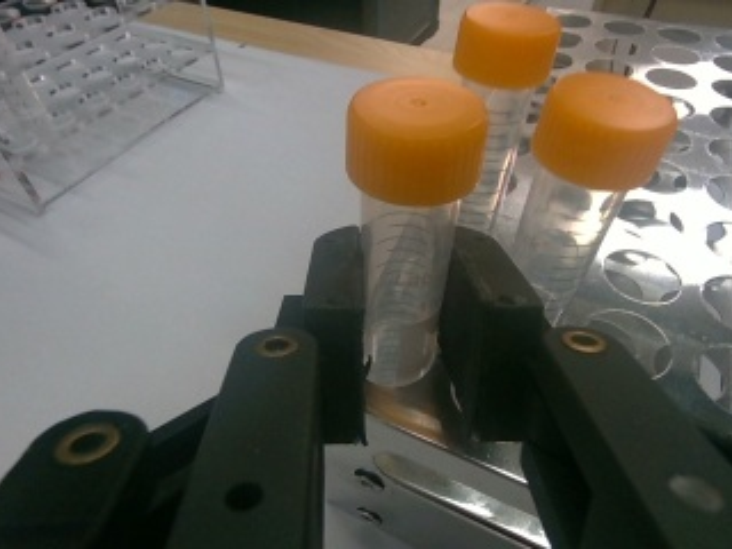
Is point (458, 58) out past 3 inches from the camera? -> yes
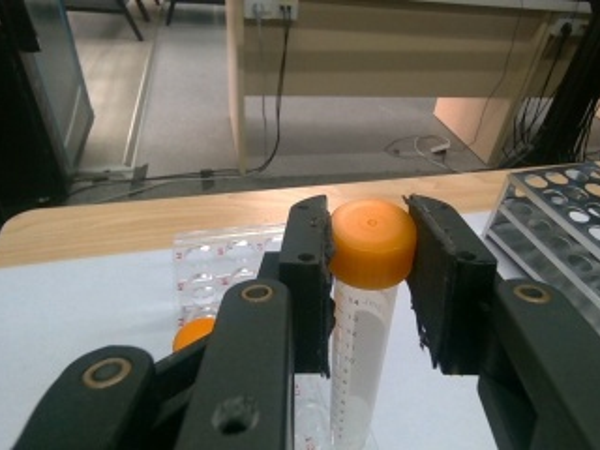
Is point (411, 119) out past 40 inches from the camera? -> yes
